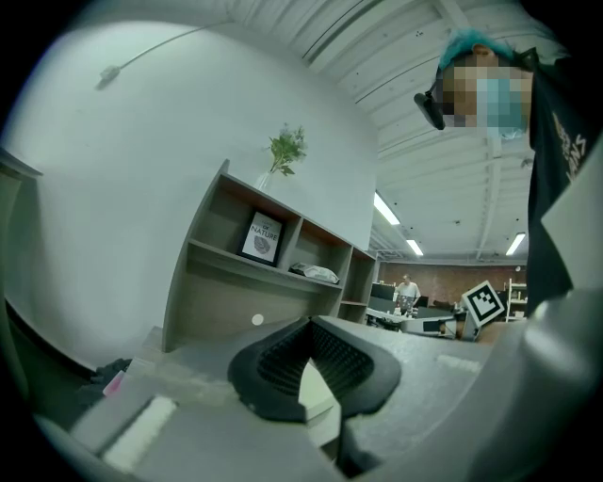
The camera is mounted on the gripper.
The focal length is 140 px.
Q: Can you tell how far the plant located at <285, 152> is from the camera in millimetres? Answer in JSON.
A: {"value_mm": 462}
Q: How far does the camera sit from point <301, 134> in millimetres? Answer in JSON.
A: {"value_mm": 422}
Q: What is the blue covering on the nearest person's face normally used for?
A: Keeping out germs or dust
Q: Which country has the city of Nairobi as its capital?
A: Kenya
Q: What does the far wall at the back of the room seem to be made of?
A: Brick, by the look of it
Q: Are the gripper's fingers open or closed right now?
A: They look closed or nearly closed
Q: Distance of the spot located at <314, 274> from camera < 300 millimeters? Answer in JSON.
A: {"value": false}
